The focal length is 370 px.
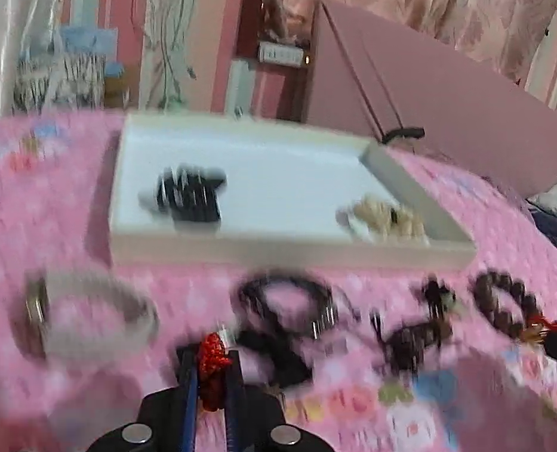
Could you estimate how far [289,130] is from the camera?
46.0 centimetres

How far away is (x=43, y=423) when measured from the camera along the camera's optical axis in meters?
0.125

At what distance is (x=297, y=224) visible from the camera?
0.324 metres

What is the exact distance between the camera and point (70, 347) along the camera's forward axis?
0.149 meters

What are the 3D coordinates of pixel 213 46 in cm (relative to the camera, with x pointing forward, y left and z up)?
(106.5, 18.0, 57.6)

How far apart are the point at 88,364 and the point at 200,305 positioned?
0.079 metres

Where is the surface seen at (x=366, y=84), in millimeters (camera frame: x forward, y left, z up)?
(1147, -303, 469)

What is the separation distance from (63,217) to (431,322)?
29.2 cm

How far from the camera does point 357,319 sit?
0.244m

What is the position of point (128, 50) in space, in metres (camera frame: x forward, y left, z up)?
(0.990, 0.434, 0.563)

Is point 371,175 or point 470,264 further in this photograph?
point 371,175

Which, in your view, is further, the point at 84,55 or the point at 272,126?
the point at 84,55

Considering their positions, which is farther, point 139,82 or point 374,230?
point 139,82

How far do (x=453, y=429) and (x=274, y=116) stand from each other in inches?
46.95

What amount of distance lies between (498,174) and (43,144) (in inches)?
69.27

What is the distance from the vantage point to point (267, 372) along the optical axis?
187 millimetres

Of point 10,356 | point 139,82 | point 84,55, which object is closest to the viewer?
point 10,356

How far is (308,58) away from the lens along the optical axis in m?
1.123

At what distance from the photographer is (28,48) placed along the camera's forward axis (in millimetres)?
675

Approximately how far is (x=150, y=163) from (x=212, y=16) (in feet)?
2.903

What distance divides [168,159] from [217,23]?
2.856ft

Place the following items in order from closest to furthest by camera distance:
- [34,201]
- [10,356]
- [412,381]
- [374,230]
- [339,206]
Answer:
[10,356], [412,381], [34,201], [374,230], [339,206]

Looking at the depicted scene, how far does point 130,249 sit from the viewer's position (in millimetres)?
219
